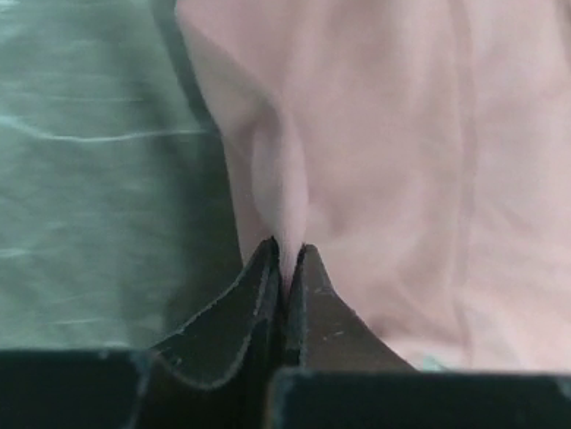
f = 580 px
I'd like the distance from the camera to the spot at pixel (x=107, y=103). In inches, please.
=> 6.4 inches
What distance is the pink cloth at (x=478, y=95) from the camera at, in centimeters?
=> 20.0 centimeters
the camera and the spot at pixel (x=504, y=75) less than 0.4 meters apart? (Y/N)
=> Y
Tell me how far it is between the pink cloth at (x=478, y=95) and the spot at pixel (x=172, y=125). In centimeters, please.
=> 10.8 centimeters
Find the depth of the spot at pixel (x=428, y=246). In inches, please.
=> 9.0 inches
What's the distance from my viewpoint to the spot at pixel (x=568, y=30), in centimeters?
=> 19.7 centimeters
